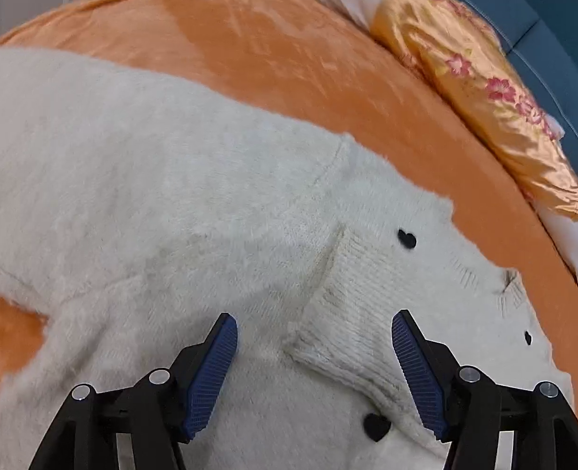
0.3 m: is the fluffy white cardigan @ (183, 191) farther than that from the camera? No
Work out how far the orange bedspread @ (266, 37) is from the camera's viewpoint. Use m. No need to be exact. 0.30 m
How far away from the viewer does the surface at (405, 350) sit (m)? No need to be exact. 0.10 m
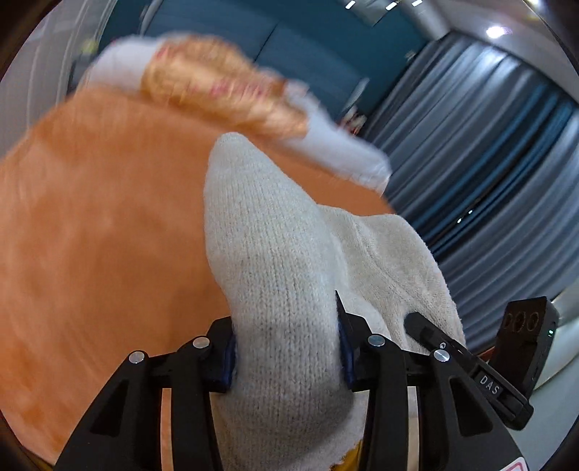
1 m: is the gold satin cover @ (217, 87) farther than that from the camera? No
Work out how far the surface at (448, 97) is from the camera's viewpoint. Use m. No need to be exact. 1.19 m
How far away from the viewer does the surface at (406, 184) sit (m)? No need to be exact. 1.55 m
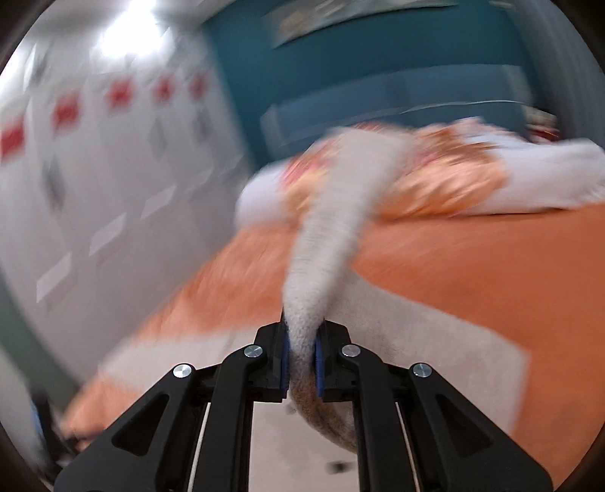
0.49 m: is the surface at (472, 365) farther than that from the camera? No
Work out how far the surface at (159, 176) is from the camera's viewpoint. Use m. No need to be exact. 1.20 m
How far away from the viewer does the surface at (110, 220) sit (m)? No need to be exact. 0.90 m
